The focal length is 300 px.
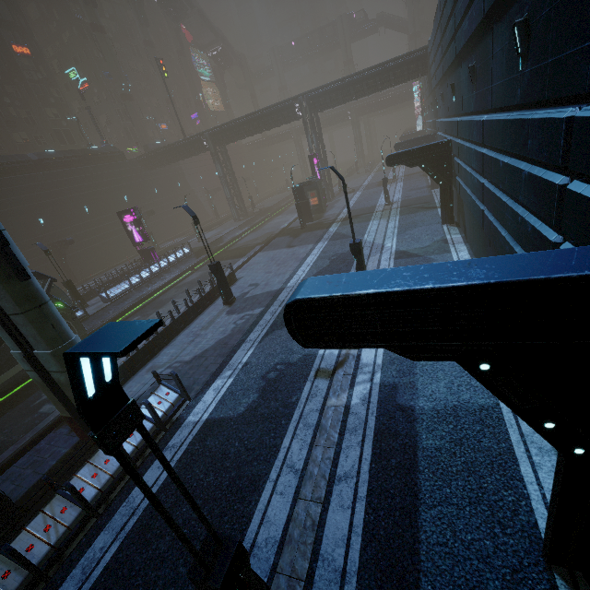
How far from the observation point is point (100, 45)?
44.6 metres

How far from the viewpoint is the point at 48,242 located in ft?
106

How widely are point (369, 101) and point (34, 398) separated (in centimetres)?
6867

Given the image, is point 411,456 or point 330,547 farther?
point 411,456

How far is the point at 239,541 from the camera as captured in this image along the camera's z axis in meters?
3.54

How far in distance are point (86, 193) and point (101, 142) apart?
30.7ft

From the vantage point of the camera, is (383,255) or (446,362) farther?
(383,255)

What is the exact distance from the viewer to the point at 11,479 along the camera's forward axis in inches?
352

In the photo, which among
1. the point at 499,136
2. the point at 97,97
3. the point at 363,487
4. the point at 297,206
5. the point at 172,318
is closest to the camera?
the point at 363,487

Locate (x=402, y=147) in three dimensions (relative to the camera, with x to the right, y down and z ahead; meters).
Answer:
(10.16, -14.00, 27.91)

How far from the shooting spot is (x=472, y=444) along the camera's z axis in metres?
6.29

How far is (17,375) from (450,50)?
27.3 metres

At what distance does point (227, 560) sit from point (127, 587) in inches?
163

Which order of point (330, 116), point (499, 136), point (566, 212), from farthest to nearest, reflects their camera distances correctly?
point (330, 116) > point (499, 136) > point (566, 212)

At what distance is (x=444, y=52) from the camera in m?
16.4

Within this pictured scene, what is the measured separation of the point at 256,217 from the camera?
4488 cm

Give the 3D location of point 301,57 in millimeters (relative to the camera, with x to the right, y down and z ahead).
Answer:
(1657, -56881, 70688)

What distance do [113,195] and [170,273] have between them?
20.3 m

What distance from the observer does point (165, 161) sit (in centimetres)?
4241

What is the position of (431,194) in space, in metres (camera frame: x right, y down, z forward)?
(12.69, -9.36, 27.34)

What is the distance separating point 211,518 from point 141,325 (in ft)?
21.2

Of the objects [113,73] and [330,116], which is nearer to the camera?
[113,73]

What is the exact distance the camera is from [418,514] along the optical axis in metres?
5.43
